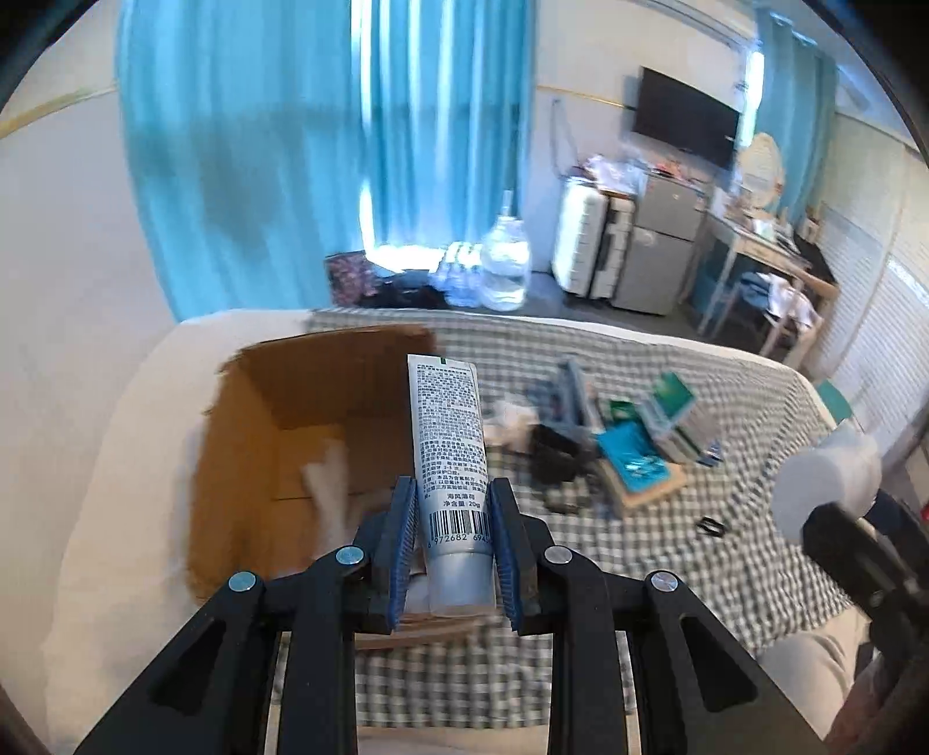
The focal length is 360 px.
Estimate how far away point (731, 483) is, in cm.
39.3
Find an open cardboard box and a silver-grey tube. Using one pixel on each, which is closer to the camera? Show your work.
Open cardboard box: at (244, 442), depth: about 32.5 cm
Silver-grey tube: at (447, 442), depth: about 12.5 cm
Comparison: 12.5 < 32.5
Closer to the camera: silver-grey tube
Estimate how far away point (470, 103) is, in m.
1.436
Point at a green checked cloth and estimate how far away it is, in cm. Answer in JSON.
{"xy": [685, 548], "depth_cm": 33.1}
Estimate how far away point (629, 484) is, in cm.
36.2
